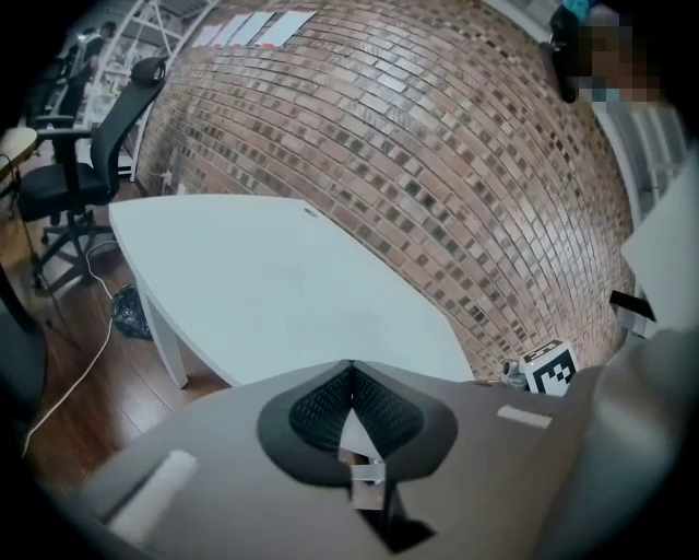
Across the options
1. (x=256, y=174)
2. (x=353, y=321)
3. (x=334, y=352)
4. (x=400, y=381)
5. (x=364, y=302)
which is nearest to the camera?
(x=400, y=381)

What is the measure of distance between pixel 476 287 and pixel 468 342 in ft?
1.074

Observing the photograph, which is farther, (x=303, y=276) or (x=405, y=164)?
(x=405, y=164)

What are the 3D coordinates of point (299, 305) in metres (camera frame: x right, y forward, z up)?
(-0.062, 0.205, -0.035)

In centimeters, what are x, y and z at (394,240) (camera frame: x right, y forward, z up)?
(18.2, 61.7, 14.9)

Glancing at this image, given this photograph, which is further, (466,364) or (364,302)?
(466,364)

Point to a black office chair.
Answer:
(78, 165)

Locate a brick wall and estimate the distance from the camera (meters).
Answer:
(437, 165), 0.482 meters

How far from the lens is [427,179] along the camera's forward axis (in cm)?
51.0

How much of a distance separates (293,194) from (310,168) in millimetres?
124

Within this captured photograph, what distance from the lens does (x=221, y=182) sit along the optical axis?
2.109ft

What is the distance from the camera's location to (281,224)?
1.105 feet

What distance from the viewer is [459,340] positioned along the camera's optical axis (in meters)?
0.729

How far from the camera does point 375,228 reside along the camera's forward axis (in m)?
0.614

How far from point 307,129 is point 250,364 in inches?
30.18

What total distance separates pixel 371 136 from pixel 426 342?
0.692 m

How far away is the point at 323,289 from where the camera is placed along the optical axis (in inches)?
10.52

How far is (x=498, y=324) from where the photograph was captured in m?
0.651

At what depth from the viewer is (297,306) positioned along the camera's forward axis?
0.201 m
